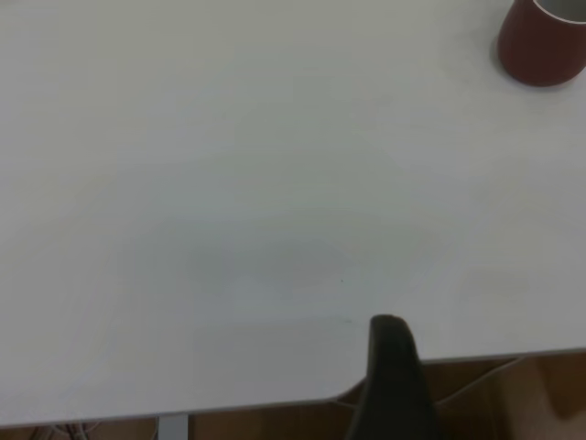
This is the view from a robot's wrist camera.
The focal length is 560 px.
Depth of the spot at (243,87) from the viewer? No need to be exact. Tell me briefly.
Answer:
Around 56cm.
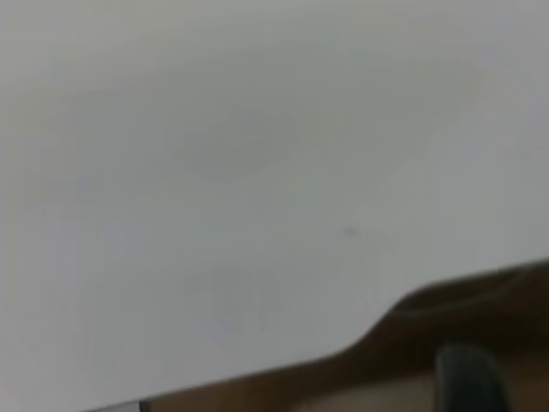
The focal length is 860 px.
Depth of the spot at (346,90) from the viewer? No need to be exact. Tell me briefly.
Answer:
Around 46cm.
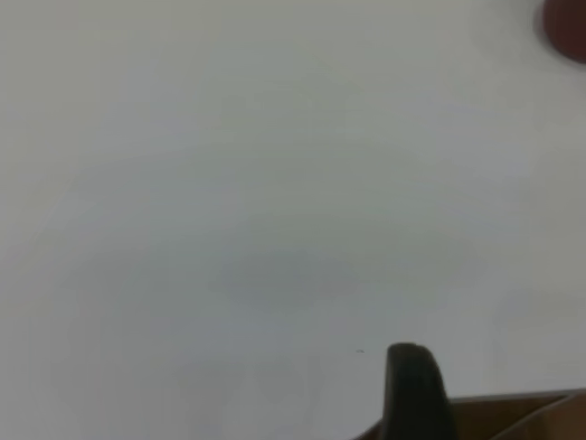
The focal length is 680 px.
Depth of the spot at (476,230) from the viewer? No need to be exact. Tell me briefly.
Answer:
Around 50cm.
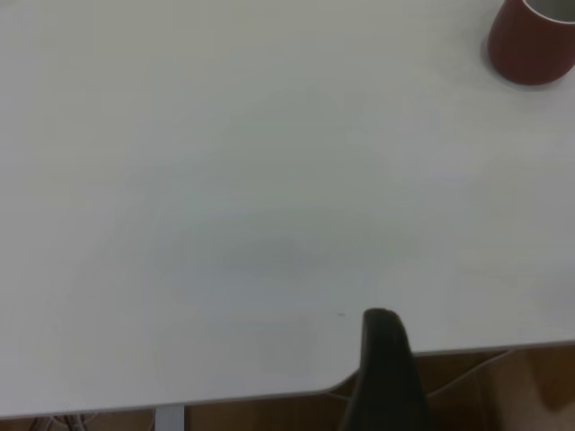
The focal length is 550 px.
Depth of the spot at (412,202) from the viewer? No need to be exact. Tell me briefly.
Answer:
Around 51cm.
